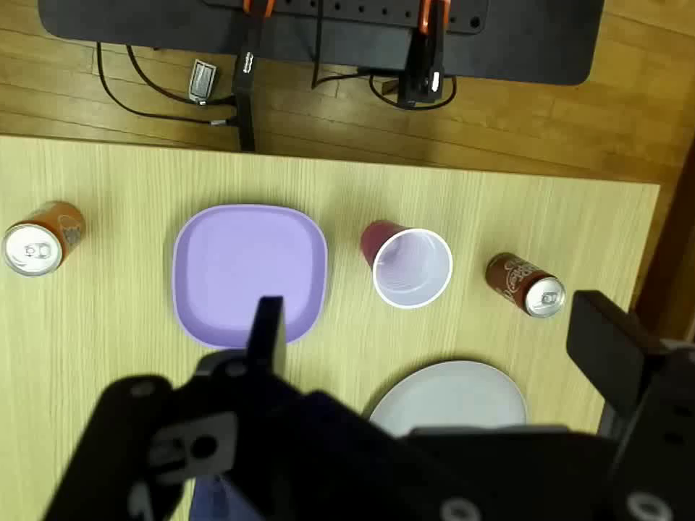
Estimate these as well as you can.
### What is the distance between the camera and the round grey plate at (454,397)? Measure in centimetres. A rough figure will do.
It's 79 centimetres away.

### How far away from the viewer does the magenta cup at (413,268) sit? Measure in centimetres. A rough figure will do.
Estimated at 65 centimetres.

### The round grey plate at (454,397) and the orange Fanta can at (45,234): distance? Measure in centimetres. A rough figure will do.
About 58 centimetres, straight-line.

### How far off is the brown Dr Pepper can at (516,279) from whoever took this picture? Measure in centimetres. A rough figure will do.
68 centimetres.

### checking depth order, the purple square plate at (251,275) or the orange Fanta can at (45,234) nearer the camera?
The orange Fanta can is closer.

### Is it the point at (623,86) or the point at (108,61) that's closer to the camera?
The closer one is the point at (108,61).

### Where along the depth axis is the point at (392,475), counting from the camera? Measure in centimetres. A rough figure will do.
It's roughly 8 centimetres from the lens.

